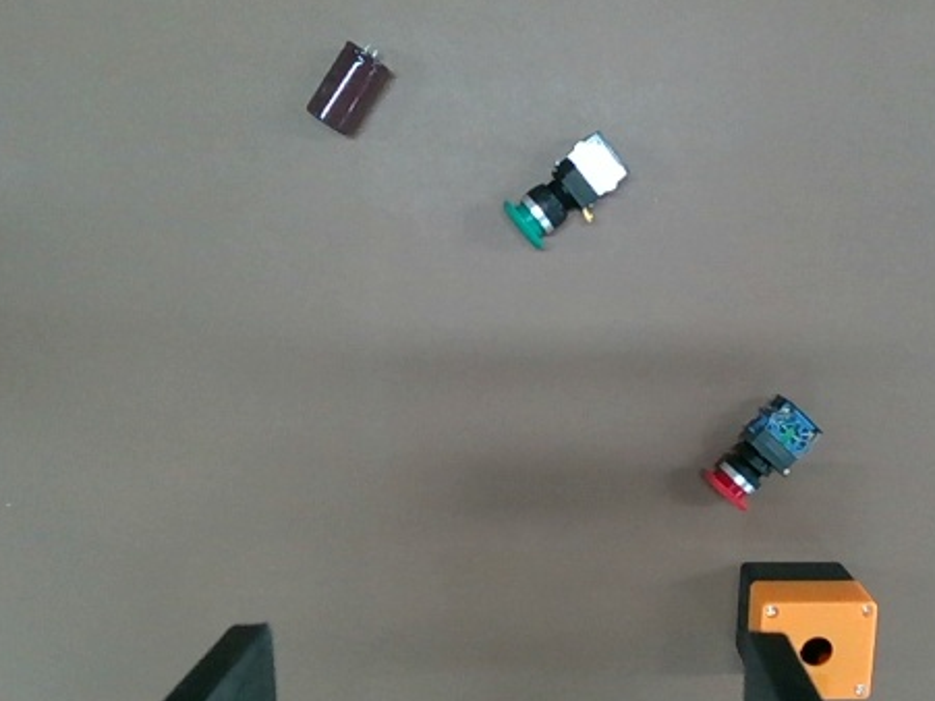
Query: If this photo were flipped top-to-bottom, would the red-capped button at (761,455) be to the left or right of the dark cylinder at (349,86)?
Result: right
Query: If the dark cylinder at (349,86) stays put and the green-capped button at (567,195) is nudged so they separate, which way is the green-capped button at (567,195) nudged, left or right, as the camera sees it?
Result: right
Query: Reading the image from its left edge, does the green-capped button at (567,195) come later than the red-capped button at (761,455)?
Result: no
